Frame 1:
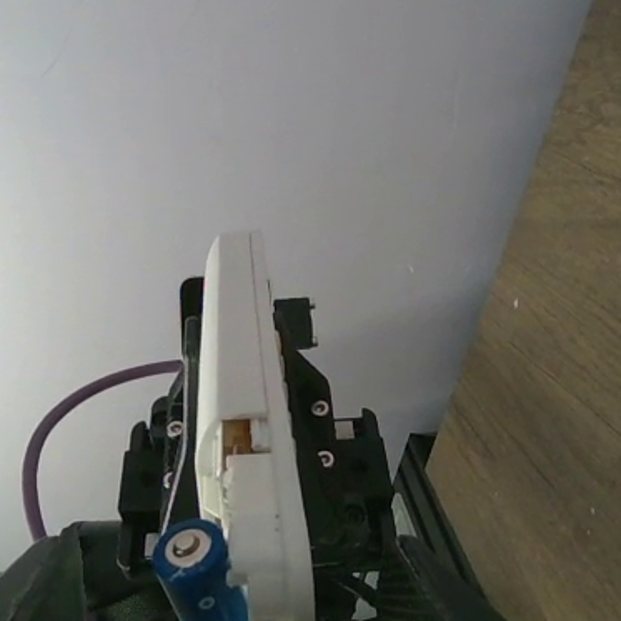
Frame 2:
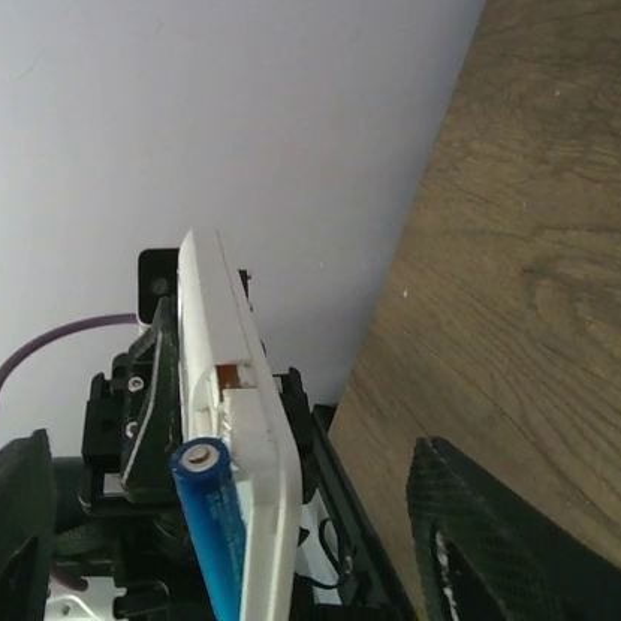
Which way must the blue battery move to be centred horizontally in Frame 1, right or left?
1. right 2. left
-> 1. right
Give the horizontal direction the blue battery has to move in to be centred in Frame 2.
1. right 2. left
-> 1. right
